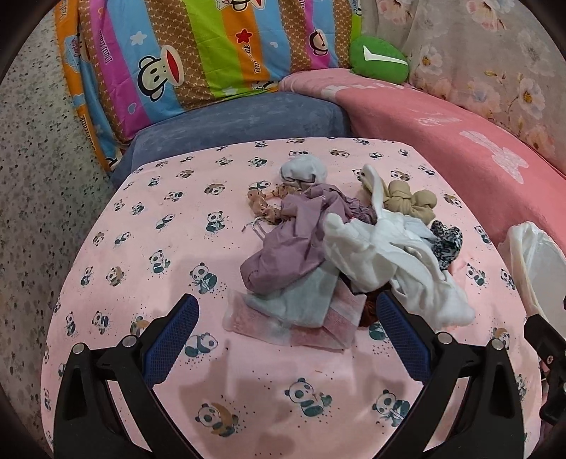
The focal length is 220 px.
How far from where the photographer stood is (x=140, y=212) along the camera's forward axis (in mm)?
299

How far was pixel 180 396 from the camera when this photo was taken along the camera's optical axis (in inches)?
5.01

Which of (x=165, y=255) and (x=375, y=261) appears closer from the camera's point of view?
(x=375, y=261)

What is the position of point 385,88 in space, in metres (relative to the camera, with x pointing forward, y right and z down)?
(0.676, 0.394, -0.582)

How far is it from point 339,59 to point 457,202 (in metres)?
1.063

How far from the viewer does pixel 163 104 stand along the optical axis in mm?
624

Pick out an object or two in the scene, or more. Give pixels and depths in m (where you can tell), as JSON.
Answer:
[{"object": "green pillow", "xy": [379, 60], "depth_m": 0.811}, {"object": "panda-print table cover", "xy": [177, 247], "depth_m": 0.239}, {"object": "pink sheet", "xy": [294, 327], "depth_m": 0.163}, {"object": "striped cartoon cushion", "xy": [198, 53]}]

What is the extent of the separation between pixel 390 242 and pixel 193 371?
191mm

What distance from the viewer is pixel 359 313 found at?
14.5cm

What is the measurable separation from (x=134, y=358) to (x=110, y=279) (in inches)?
9.24

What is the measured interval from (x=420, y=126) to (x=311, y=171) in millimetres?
388

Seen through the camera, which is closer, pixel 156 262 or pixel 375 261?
pixel 375 261

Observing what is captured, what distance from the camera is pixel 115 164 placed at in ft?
2.132

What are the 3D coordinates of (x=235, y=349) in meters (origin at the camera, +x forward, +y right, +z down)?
(0.161, -0.044, 0.099)

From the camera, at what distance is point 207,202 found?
0.293 metres

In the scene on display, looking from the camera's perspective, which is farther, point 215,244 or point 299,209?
point 215,244

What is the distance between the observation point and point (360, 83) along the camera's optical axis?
71.1 cm

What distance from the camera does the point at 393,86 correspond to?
2.387ft
